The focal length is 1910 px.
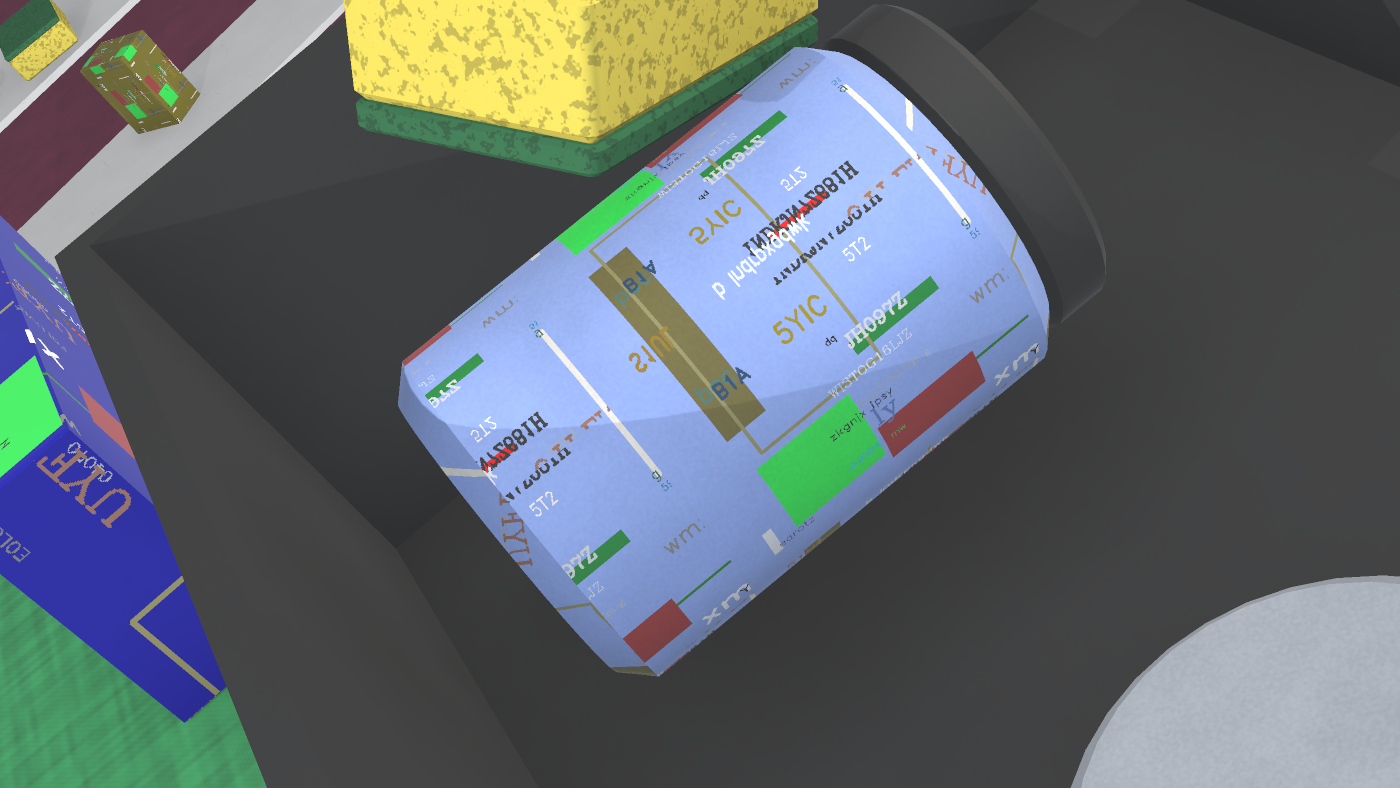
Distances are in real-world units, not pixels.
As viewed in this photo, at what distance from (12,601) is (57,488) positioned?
0.154 meters

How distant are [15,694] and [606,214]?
0.959 ft

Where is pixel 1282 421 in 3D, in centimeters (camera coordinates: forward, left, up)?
(37.5, -11.4, -0.5)

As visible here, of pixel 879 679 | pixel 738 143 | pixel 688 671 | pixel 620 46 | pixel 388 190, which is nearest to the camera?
pixel 620 46

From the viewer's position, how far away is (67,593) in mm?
474

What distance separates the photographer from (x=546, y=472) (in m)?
0.342

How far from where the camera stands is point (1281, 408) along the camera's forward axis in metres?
0.377

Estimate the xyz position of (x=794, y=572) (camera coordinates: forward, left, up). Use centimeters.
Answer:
(41.8, -2.1, -3.9)

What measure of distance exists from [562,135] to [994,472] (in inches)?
4.95

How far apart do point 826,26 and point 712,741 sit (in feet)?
0.633

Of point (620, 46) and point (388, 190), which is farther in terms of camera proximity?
point (388, 190)

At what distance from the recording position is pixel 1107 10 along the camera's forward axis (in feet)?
1.624

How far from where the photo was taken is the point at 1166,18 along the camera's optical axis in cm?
48.0

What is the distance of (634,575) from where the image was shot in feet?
1.139

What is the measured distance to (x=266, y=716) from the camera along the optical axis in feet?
0.926

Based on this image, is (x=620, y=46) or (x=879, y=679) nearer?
(x=620, y=46)

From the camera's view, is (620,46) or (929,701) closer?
(620,46)

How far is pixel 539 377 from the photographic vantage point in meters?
0.347

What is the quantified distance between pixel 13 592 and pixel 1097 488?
367 mm

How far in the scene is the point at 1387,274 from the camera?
0.386m

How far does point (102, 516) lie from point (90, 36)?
165.3 centimetres

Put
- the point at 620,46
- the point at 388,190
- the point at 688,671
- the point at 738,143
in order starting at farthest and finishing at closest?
1. the point at 388,190
2. the point at 688,671
3. the point at 738,143
4. the point at 620,46

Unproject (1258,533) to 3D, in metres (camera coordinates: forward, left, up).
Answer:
(0.360, -0.105, -0.026)
